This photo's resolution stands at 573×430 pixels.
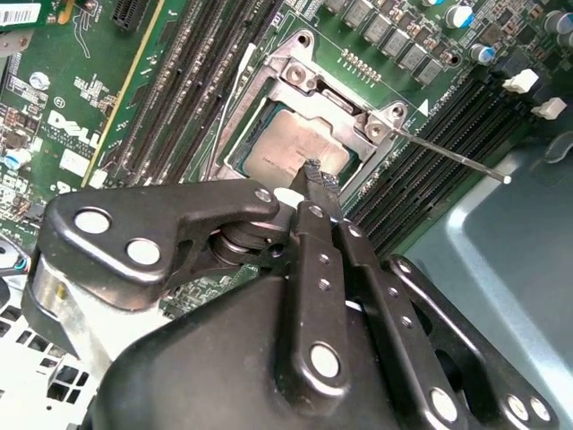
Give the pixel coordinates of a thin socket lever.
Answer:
[448,155]

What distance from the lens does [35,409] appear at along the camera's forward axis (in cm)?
17.1

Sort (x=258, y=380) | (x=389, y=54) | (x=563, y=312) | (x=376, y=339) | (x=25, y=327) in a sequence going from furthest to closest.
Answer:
1. (x=25, y=327)
2. (x=389, y=54)
3. (x=563, y=312)
4. (x=376, y=339)
5. (x=258, y=380)

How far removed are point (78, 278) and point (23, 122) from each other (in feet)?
0.49

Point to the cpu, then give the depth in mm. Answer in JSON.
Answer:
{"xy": [286, 148], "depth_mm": 174}

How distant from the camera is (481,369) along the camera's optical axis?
0.09m

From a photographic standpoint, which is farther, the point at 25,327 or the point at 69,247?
the point at 25,327

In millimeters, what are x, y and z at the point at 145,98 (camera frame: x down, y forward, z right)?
(-53, 164, -65)

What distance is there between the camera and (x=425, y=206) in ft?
0.65

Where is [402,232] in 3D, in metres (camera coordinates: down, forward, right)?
(0.011, 0.207, 0.068)

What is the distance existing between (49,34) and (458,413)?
20.0 cm

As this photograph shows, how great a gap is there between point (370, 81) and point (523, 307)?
0.12 m

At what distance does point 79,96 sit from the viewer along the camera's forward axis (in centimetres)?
16.8

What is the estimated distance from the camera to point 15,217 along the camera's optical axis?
0.668 ft

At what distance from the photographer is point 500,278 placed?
0.517 ft

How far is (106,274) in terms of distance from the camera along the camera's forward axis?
0.06 m

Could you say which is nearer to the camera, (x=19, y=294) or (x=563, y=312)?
(x=563, y=312)

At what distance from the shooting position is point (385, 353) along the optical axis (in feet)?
0.25

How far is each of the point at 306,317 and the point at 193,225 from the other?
3.7 cm
